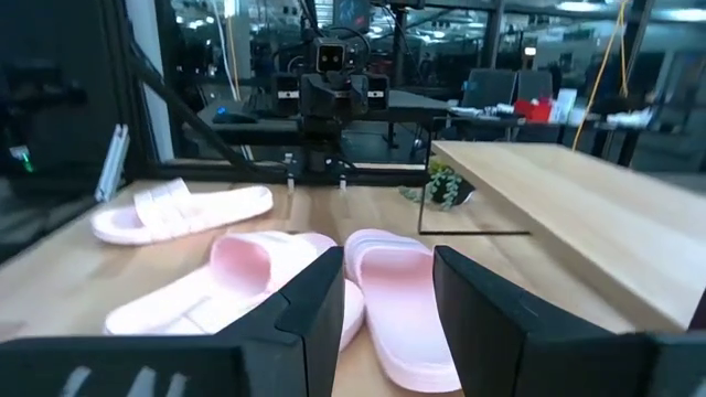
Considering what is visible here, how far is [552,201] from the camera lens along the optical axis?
296 mm

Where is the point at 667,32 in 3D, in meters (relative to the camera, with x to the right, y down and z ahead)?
(2.622, -1.411, 3.009)

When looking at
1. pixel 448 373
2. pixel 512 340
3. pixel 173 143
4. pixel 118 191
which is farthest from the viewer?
pixel 173 143

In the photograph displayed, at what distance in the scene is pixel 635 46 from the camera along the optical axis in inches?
119.48

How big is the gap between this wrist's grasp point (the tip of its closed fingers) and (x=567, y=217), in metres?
0.211

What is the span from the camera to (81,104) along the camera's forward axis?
0.711m

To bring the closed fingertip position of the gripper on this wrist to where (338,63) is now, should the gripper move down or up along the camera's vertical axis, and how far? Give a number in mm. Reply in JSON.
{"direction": "up", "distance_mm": 235}

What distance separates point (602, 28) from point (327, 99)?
402.7cm

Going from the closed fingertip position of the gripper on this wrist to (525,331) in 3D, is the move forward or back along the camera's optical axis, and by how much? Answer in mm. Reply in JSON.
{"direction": "back", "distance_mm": 49}

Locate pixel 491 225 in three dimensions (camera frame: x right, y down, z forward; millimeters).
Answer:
(224, 47, 606)

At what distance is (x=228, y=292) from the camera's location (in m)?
0.356

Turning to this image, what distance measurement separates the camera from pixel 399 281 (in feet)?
1.237

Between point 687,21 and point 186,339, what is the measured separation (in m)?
4.302

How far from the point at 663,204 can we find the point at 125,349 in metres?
0.389

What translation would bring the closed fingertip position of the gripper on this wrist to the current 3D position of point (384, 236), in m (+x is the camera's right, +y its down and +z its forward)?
(0.019, 0.028, 0.325)

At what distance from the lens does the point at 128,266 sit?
1.404 ft

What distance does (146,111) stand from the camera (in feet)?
2.293

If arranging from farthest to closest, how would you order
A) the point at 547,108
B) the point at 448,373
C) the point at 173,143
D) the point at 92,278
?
the point at 547,108 → the point at 173,143 → the point at 92,278 → the point at 448,373

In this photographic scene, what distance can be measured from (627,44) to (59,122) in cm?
393.0

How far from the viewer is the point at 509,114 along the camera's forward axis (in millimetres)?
2657

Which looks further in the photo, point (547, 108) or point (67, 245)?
point (547, 108)

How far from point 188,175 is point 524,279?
0.655m

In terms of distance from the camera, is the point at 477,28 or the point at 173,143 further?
the point at 477,28

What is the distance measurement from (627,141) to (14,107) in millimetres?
3625

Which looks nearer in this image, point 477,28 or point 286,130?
point 286,130

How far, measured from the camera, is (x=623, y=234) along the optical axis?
0.241m

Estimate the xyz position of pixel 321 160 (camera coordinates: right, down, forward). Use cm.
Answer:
(-8.0, -7.8, 74.4)
